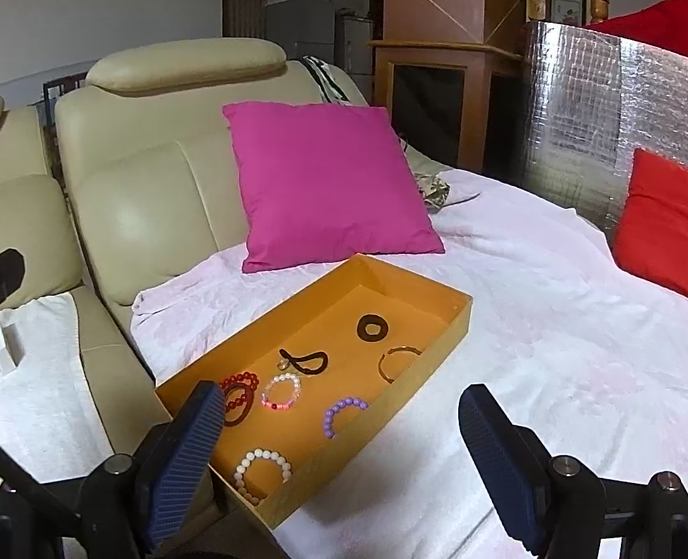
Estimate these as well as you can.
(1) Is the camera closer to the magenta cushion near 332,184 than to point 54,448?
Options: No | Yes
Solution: No
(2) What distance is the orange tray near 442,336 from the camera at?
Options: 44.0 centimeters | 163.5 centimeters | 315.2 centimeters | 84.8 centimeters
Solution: 44.0 centimeters
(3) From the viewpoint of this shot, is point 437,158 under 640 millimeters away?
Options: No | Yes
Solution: No
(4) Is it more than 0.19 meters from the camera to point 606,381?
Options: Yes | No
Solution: Yes
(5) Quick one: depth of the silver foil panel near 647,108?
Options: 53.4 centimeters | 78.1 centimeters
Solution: 78.1 centimeters
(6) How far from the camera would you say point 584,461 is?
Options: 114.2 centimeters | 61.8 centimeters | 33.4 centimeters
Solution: 33.4 centimeters
